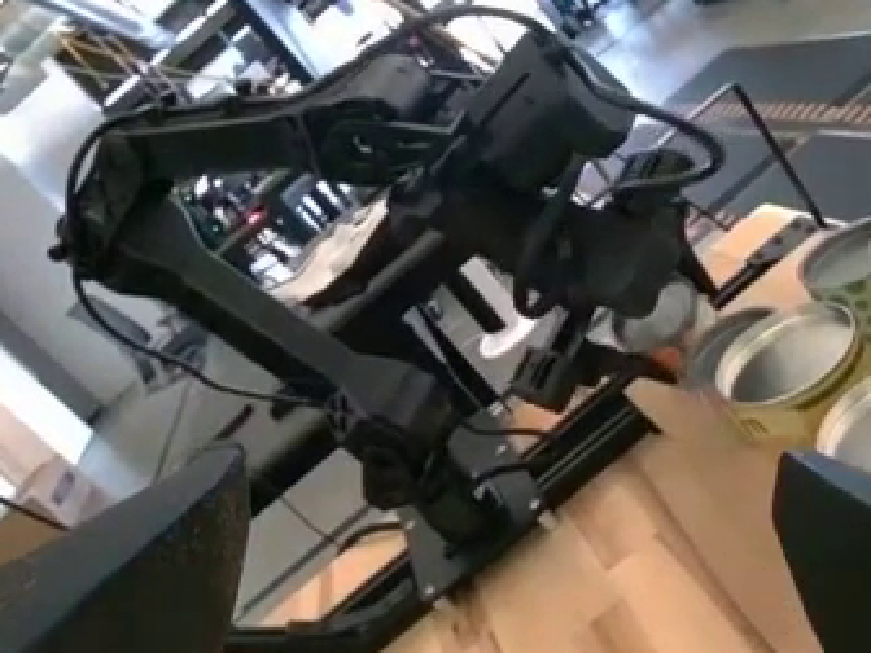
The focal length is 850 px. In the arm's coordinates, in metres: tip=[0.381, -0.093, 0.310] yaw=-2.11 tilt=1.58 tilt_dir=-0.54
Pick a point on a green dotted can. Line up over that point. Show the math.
Green dotted can: pixel (846, 281)
Where the gripper would land: below the picture
Error right in the picture ≈ 0.125 m
Error up in the picture ≈ 0.359 m
Picture right, in the arm's axes = (cos(yaw), sin(yaw)) = (cos(-2.11), sin(-2.11)) = (-0.513, -0.858)
Picture up, in the arm's axes = (-sin(yaw), cos(yaw)) = (0.858, -0.513)
Move = error right × picture right + error up × picture up = 0.125 × (-0.513, -0.858) + 0.359 × (0.858, -0.513) = (0.244, -0.291) m
Goal = tip + move = (0.381, -0.093) + (0.244, -0.291) = (0.625, -0.384) m
Distance to move = √(0.244² + (-0.291)²) = 0.380 m
Lined up to begin with (within 0.02 m)? 0.380 ≥ 0.02, so no
